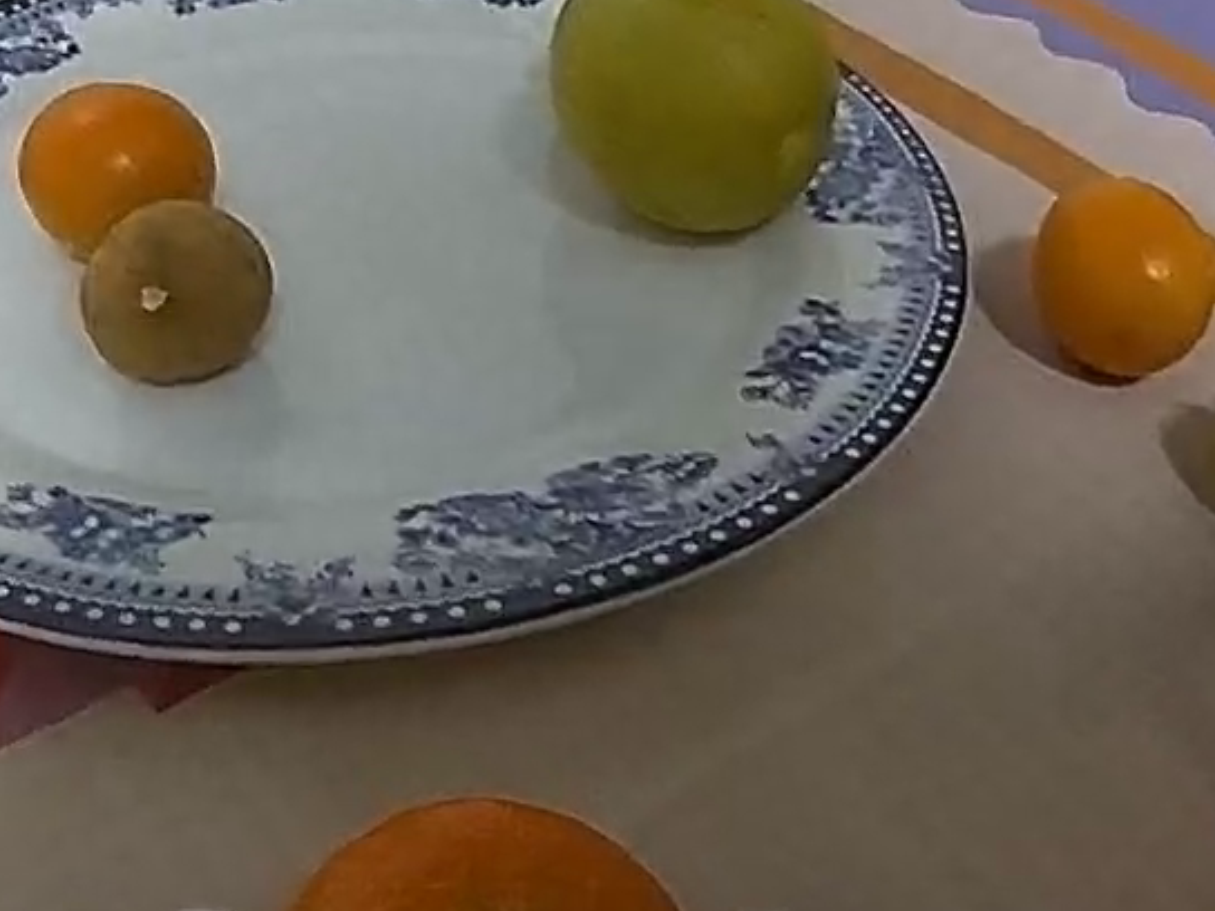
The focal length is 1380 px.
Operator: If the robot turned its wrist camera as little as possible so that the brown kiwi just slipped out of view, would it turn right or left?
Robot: right
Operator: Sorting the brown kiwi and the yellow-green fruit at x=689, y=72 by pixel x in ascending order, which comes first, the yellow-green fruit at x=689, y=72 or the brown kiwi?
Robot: the brown kiwi
